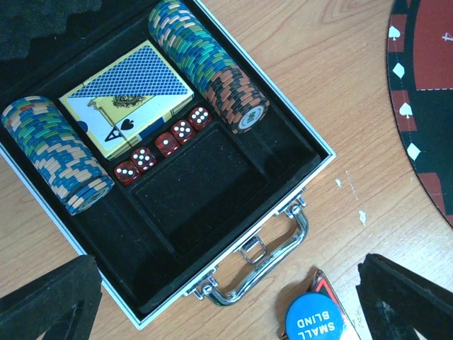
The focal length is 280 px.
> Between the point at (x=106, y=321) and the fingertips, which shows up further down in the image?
The point at (x=106, y=321)
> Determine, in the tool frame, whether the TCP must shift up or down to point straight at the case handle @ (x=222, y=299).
Down
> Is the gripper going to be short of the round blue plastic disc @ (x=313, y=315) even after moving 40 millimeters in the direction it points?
Yes
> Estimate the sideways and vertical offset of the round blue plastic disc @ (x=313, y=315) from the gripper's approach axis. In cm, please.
Right 7.2 centimeters, then down 13.1 centimeters
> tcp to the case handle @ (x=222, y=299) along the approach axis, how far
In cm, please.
8.6 centimeters
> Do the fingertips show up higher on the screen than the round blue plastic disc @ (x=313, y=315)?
Yes
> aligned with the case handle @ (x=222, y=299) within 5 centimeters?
No
